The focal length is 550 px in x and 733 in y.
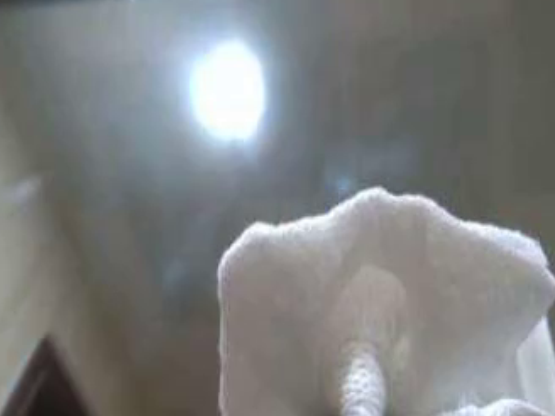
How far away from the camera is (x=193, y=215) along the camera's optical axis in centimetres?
120.7

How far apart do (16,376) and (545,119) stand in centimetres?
110.2

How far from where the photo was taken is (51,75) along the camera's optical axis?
44.91 inches

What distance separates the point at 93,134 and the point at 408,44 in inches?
25.79

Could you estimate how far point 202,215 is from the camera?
1.201 metres

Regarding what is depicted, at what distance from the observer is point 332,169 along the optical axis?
1.069 meters

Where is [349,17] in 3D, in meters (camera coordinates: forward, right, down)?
(0.930, 0.123, -0.238)

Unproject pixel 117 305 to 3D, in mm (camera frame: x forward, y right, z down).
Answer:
(1397, -393, 183)

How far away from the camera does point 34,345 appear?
3.986ft

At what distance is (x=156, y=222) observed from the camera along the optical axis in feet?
4.078

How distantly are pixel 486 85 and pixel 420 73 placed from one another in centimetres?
11.2

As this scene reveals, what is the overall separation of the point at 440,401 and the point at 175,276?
3.828ft

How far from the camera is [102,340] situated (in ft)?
4.600

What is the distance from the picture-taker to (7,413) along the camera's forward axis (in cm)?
114.2

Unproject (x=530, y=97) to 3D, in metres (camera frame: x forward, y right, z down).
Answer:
(0.903, 0.430, -0.142)

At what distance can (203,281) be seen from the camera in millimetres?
1292

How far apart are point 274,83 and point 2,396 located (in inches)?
28.60
